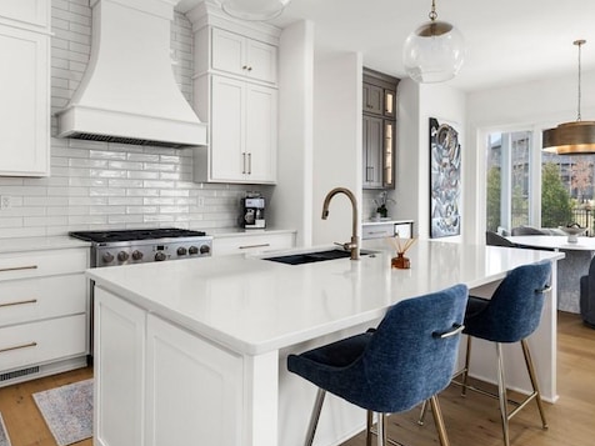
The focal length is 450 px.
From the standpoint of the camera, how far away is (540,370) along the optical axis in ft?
8.60

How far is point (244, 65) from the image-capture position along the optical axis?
4.11m

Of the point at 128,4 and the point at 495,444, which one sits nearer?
the point at 495,444

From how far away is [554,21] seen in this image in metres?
4.07

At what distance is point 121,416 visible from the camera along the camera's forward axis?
1.70 metres

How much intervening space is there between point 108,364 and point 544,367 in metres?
2.36

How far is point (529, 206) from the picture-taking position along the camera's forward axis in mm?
6371

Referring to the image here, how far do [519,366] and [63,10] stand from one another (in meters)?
4.04

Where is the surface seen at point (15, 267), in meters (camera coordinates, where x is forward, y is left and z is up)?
(2.79, 1.72, -0.27)

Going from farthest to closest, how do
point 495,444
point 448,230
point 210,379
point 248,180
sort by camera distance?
point 448,230, point 248,180, point 495,444, point 210,379

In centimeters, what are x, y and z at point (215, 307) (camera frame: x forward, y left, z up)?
(132, 24, -25)

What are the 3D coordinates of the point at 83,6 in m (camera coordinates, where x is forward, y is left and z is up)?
(3.48, 1.65, 1.67)

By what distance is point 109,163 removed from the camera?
3659 millimetres

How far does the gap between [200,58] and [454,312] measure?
135 inches

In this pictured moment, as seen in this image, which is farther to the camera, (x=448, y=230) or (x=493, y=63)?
(x=448, y=230)

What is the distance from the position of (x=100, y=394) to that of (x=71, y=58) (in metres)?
2.69

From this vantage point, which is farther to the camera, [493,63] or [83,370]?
[493,63]

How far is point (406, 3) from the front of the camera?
3.74 meters

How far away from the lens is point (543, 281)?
202 cm

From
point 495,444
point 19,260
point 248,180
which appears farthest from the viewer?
point 248,180

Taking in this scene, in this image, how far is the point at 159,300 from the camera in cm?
139

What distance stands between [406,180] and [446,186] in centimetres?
80

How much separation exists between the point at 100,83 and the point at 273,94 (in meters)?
1.63
